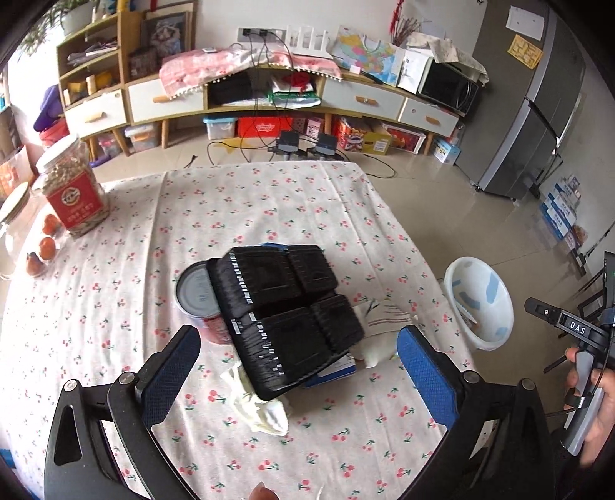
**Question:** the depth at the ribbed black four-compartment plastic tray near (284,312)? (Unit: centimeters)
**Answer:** 15.8 centimeters

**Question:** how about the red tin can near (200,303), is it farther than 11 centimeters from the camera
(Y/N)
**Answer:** Y

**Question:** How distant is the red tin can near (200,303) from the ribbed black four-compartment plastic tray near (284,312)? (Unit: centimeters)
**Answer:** 6.5 centimeters

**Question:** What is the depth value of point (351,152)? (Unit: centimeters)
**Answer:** 117.5 centimeters

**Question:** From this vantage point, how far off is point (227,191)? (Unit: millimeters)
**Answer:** 357 millimeters

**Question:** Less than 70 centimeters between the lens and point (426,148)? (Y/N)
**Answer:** N

